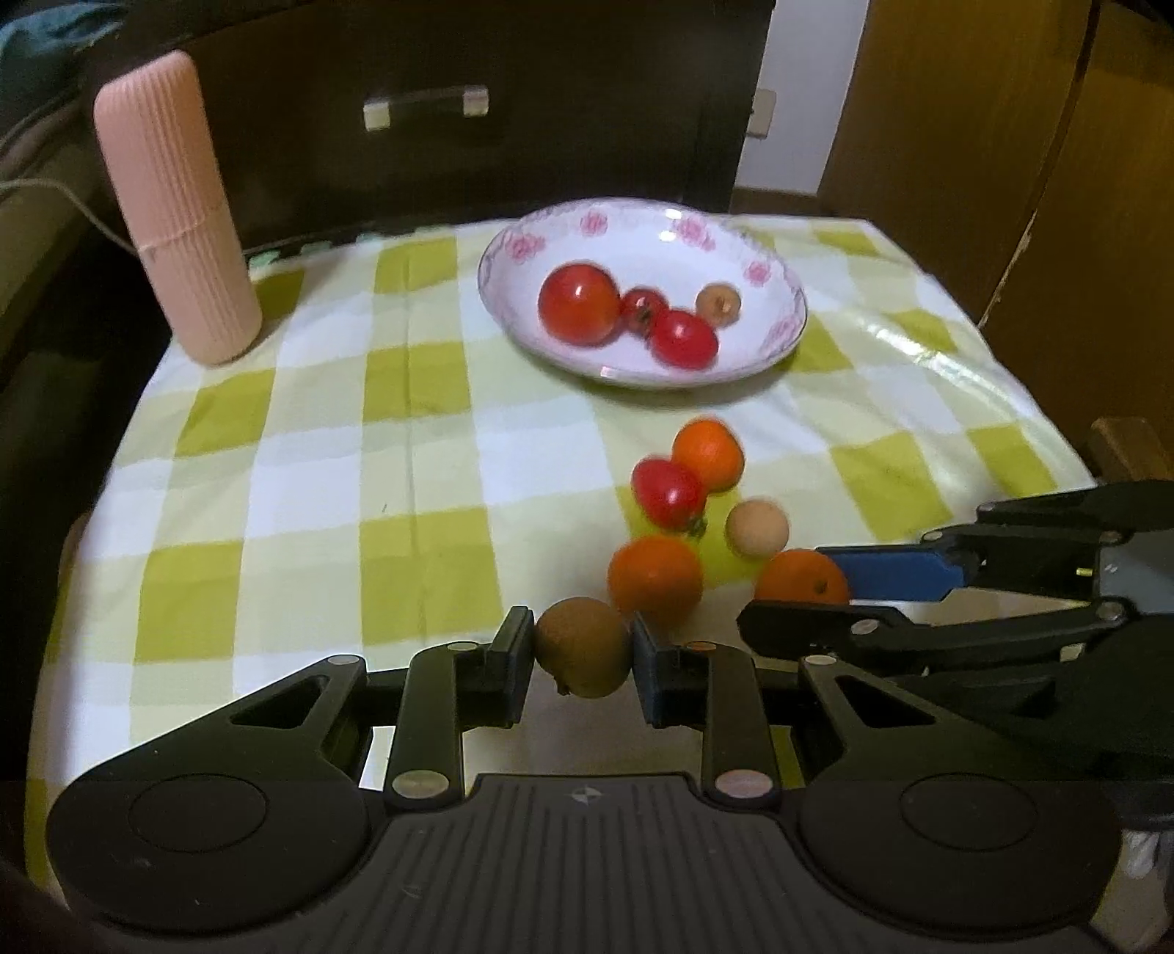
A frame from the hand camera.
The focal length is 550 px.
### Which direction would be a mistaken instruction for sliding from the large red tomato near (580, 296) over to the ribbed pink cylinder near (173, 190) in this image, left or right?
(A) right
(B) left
A

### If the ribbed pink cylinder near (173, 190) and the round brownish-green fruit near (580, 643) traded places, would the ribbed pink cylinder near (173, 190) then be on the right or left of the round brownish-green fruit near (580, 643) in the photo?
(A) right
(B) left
A

